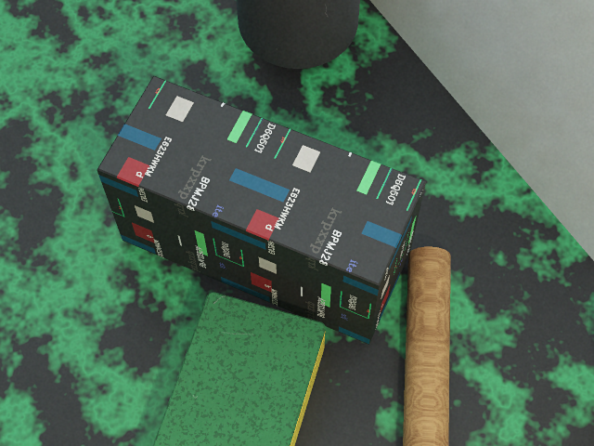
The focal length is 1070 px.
| the box located at [262, 207] distance from lens | 558 mm |
| pixel [490, 31] z distance from camera | 607 mm |
| depth of pixel [213, 12] | 725 mm |
| pixel [424, 211] z-depth | 659 mm |
| closer: pixel [94, 231] or pixel [346, 270] | Pixel [346, 270] |
| pixel [152, 417] range from camera | 604 mm |
| pixel [496, 129] depth | 666 mm |
